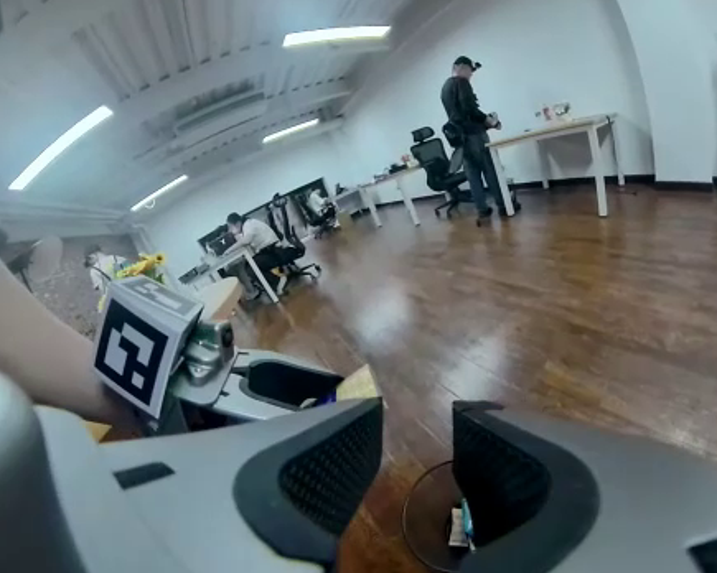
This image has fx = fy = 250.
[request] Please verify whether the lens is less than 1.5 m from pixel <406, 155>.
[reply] No.
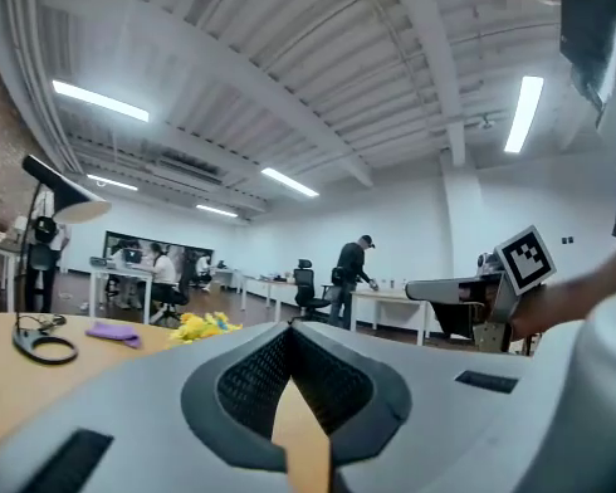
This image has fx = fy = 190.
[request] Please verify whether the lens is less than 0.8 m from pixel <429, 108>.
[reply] No.
